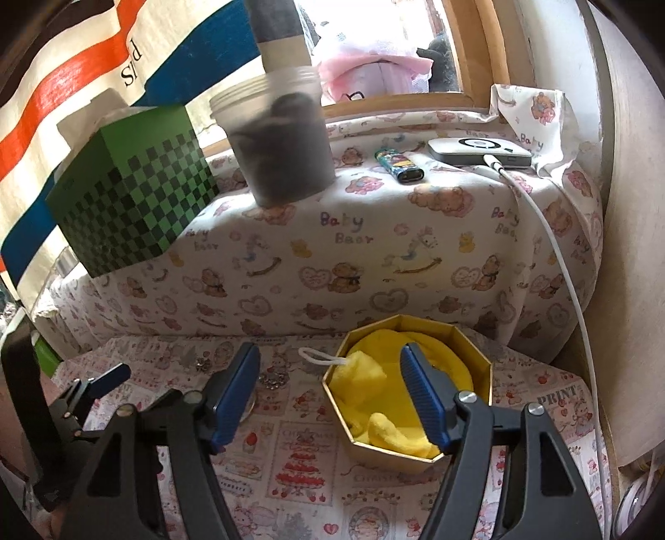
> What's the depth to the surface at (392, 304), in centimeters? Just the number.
23.3
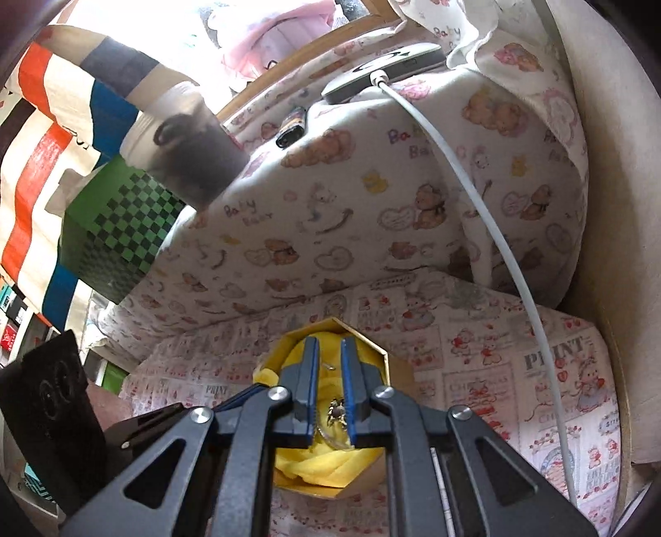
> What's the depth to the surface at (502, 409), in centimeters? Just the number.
12.2
